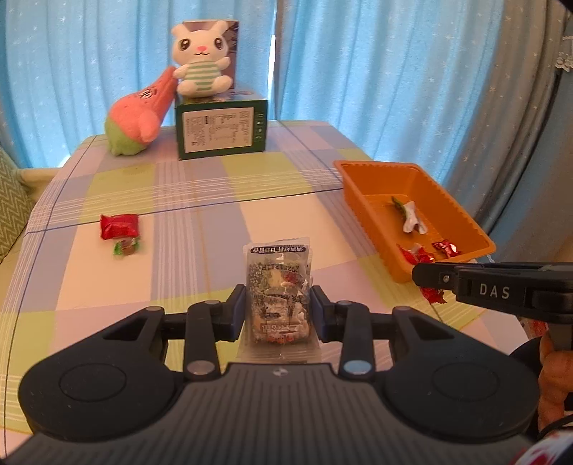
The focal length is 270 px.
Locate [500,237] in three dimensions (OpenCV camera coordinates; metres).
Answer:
(1.073, 0.056, 0.973)

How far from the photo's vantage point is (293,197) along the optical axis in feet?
1.600

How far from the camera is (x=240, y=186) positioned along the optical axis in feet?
1.636

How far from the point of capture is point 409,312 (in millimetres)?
87

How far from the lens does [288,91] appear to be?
83.6 cm

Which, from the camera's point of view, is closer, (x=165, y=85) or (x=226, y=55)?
(x=226, y=55)

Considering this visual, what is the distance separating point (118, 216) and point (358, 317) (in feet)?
1.270

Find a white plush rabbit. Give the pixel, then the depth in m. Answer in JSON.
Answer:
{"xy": [201, 64], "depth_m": 0.468}

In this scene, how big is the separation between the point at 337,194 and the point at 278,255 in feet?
1.249

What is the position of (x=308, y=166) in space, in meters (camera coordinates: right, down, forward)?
(0.065, -0.132, 0.585)

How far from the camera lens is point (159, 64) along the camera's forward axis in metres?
0.733

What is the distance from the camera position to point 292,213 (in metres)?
0.456

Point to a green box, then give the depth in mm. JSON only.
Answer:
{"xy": [221, 129], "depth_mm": 546}

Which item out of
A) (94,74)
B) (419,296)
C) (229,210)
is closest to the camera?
(419,296)

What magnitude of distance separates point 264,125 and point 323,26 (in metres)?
0.476

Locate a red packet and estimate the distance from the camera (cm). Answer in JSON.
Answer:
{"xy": [119, 226], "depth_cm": 35.1}

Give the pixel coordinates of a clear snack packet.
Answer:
(278,286)

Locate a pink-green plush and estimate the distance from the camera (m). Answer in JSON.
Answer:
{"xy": [140, 118], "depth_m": 0.508}

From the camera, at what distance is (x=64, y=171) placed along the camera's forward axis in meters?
0.491

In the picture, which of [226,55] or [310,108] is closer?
[226,55]

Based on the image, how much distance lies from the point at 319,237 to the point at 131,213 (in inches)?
12.60

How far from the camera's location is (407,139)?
3.104 feet

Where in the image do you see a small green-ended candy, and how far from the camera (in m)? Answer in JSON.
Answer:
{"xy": [126, 247], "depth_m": 0.338}
